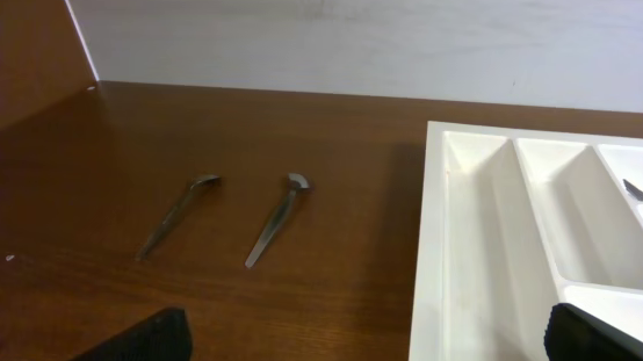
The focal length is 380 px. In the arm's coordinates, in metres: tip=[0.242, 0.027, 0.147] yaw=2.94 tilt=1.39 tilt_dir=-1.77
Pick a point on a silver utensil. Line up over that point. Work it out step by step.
Silver utensil: at (203, 180)
Where the gripper would land: below the image
Gap right in the image ≈ -0.185 m
Gap up in the image ≈ 0.285 m
Image right, in the arm's axes = (cos(yaw), sin(yaw)) = (cos(2.94), sin(2.94)) = (-0.980, 0.200)
Image up, in the arm's axes = (-sin(yaw), cos(yaw)) = (-0.200, -0.980)
Move = gap right × image right + gap up × image up = -0.185 × (-0.980, 0.200) + 0.285 × (-0.200, -0.980) = (0.124, -0.316) m
New position = tip + move = (0.242, 0.027) + (0.124, -0.316) = (0.366, -0.289) m
Length of the move = √(0.124² + (-0.316)²) = 0.339 m
Lined up already (within 0.02 m)? 0.339 ≥ 0.02, so no
